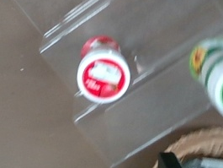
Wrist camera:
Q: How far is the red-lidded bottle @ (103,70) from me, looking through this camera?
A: about 13.1 inches
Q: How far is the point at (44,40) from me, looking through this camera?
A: about 19.3 inches
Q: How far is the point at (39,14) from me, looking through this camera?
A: about 18.7 inches
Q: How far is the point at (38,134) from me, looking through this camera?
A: about 21.6 inches
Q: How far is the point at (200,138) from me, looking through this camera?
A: about 21.2 inches
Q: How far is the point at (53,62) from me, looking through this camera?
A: about 19.8 inches
